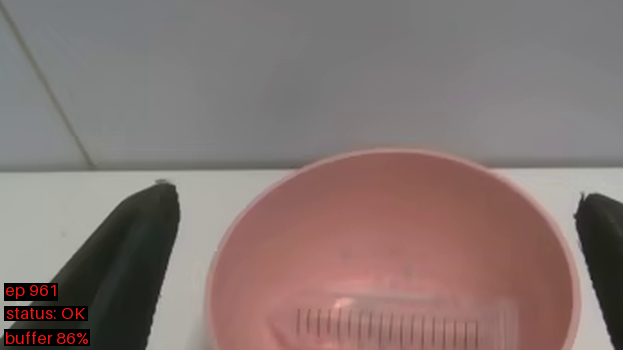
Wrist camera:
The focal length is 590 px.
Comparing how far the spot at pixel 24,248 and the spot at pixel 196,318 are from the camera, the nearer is the spot at pixel 196,318.
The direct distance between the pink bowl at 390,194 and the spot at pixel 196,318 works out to five inches.
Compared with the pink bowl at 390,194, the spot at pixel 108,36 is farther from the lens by two inches.
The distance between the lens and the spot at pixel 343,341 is eleven inches.
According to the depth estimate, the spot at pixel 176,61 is fourteen inches from the camera.
